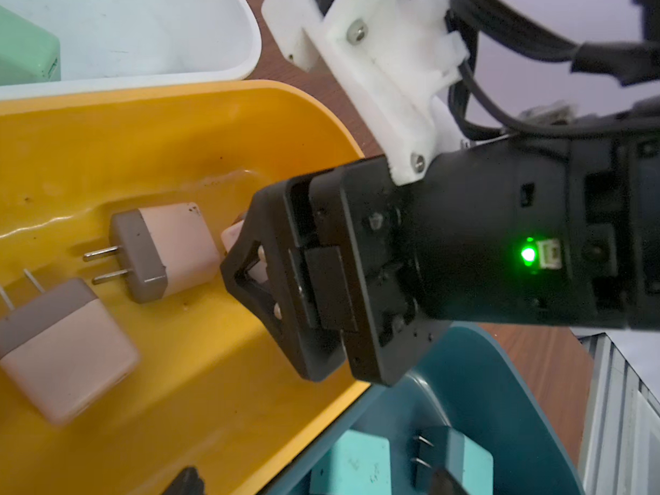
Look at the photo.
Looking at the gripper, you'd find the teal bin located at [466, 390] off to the right in this shot.
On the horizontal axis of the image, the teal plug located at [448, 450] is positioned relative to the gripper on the right.
